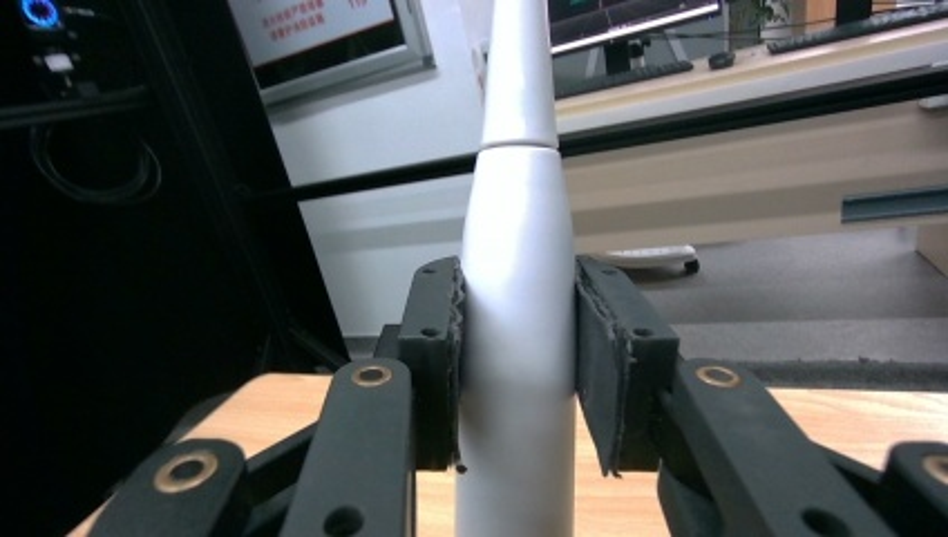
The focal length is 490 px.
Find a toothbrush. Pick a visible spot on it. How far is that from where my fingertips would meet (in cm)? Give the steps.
Where the fingertips would meet: pixel (511, 296), depth ≈ 11.2 cm
Toothbrush: pixel (515, 291), depth ≈ 9.3 cm
Forward = object depth − fingertip depth = 9.3 − 11.2 = -1.9 cm
Right of the fingertips ≈ -0.1 cm
Down from the fingertips ≈ -0.2 cm
Straight-line distance = √(forward² + right² + down²) = √((-1.9)² + (-0.1)² + (-0.2)²) = 1.9 cm
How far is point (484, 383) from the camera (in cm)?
9.3
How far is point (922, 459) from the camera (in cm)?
5.5
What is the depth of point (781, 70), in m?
1.015
